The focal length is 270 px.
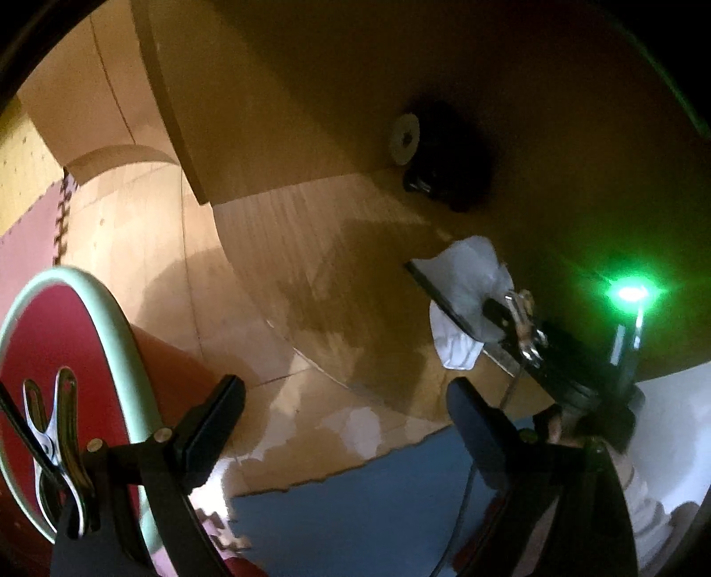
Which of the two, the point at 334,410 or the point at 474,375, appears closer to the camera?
the point at 474,375

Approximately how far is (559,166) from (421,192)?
0.188 metres

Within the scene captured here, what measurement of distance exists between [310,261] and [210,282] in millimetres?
201

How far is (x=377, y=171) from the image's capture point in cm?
32.9

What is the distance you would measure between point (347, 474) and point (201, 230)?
1.460 ft

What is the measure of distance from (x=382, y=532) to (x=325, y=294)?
0.354 m

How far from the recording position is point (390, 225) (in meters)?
0.303

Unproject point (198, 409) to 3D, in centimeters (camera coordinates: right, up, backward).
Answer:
(-5.4, -4.0, -8.4)

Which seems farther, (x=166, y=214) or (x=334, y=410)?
(x=166, y=214)

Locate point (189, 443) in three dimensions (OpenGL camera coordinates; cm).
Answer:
(-4.9, -4.5, -6.8)

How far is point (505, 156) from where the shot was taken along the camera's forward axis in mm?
281

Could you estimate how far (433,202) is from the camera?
32.3cm

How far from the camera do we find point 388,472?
1.063 ft

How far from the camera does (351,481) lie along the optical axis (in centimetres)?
31.4

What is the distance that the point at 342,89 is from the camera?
0.201m

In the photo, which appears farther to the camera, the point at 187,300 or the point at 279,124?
the point at 187,300

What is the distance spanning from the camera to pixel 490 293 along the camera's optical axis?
0.765 feet

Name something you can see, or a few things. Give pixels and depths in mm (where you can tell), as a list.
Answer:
- green light (630, 292)
- blue foam mat (355, 510): 299 mm
- pink mat (26, 257)
